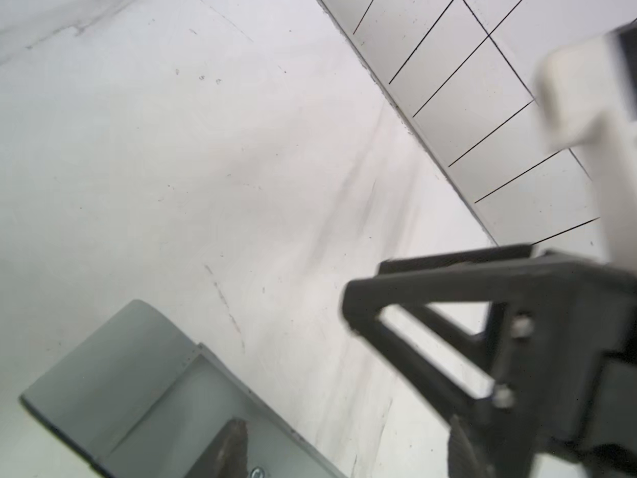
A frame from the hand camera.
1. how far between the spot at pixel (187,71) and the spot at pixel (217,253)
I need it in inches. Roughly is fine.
About 6 inches apart.
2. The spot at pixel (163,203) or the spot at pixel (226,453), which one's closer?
That's the spot at pixel (226,453).
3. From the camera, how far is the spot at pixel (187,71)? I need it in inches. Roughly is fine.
I'd estimate 11 inches.
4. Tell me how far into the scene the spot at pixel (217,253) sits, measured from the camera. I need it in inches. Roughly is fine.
Its depth is about 9 inches.
